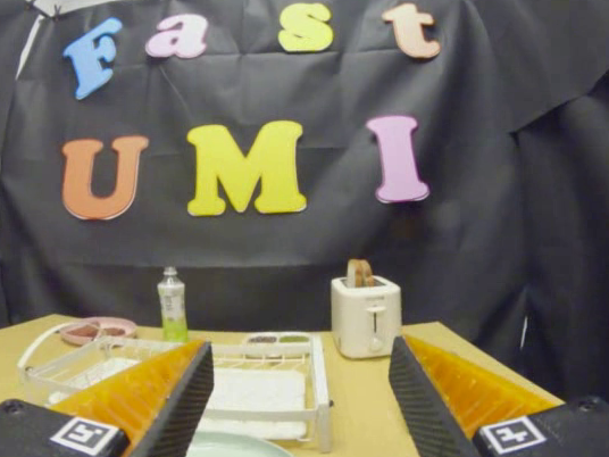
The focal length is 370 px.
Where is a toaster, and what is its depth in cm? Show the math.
Location: (364, 316)
Edges: (331, 317), (400, 315)
Size in the image = sqrt((400 - 331)^2 + (317 - 315)^2) = 69 px
Physical size: about 13.3 cm
Depth = focal length * physical size / size in the image = 370 * 13.3 / 69 = 71.3 cm
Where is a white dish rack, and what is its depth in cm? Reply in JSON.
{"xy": [263, 385], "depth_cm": 51.9}
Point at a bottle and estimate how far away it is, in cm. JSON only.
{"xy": [172, 306], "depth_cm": 72.7}
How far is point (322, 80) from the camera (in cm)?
114.0
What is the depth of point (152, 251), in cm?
99.5
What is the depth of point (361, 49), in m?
1.153
